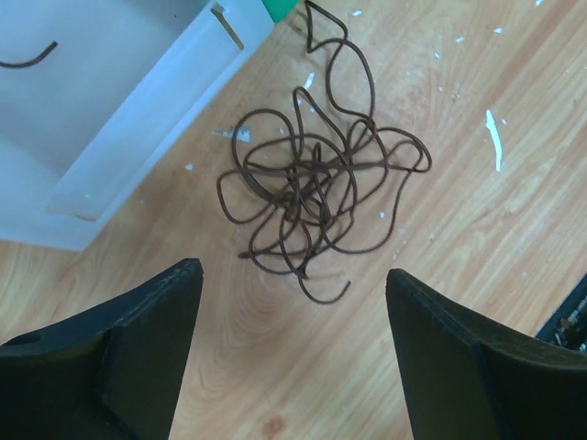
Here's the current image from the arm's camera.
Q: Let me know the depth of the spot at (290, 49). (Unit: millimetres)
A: 185
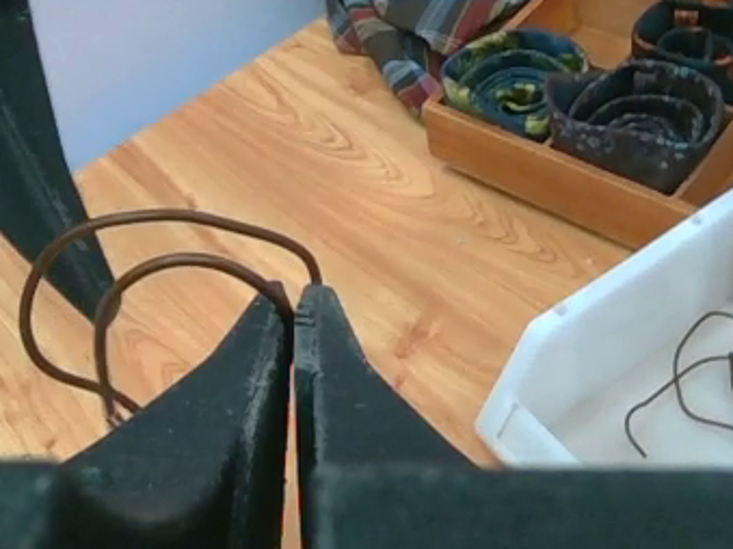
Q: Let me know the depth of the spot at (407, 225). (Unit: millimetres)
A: 620
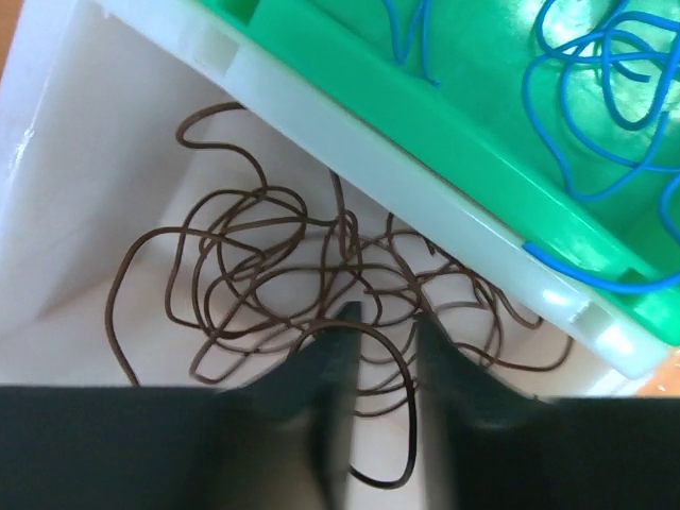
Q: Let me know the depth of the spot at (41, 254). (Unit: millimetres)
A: 127
